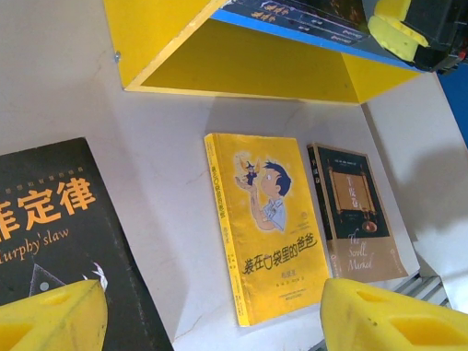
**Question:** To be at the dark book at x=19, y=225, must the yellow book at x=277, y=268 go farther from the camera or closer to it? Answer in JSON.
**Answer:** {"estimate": "closer"}

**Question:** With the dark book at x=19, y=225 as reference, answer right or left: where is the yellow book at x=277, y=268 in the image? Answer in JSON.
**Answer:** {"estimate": "right"}

